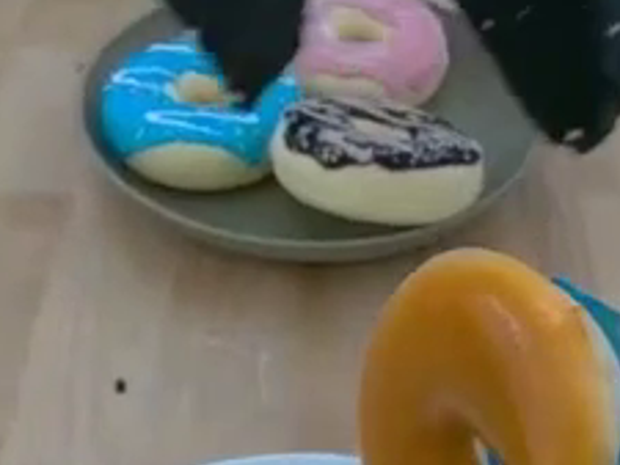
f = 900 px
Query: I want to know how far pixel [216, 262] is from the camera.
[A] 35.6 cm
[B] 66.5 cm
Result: A
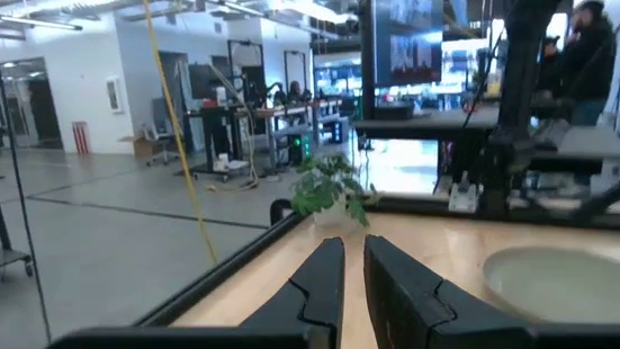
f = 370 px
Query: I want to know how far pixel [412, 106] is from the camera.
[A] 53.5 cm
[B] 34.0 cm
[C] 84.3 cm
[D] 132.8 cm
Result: D
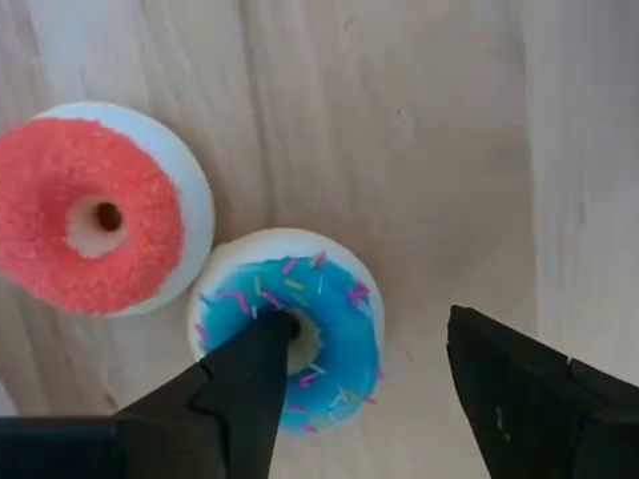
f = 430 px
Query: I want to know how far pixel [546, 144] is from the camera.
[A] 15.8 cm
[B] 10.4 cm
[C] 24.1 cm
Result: B
